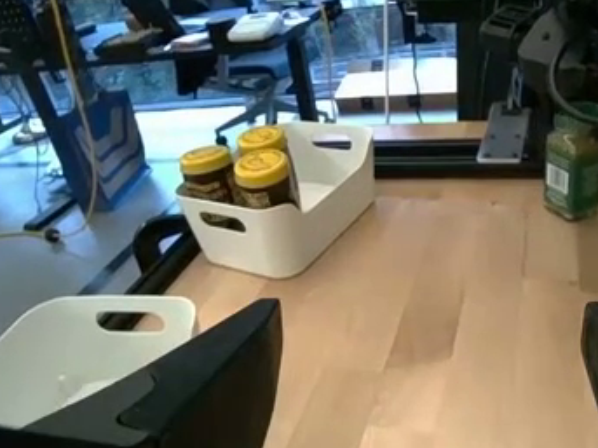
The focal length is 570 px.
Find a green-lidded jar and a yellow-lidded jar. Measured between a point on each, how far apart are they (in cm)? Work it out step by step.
Green-lidded jar: pixel (576, 145), depth: about 50.7 cm
Yellow-lidded jar: pixel (262, 169), depth: about 49.8 cm
Gap in the image plane: about 28.1 cm
Depth gap = 50.7 - 49.8 = 0.9 cm
Distance = sqrt(gap in the image plane^2 + depth gap^2) = sqrt(28.1^2 + 0.9^2) = 28.1 cm
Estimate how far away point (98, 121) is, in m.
2.661
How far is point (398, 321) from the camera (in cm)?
46.6
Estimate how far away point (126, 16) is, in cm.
234.8
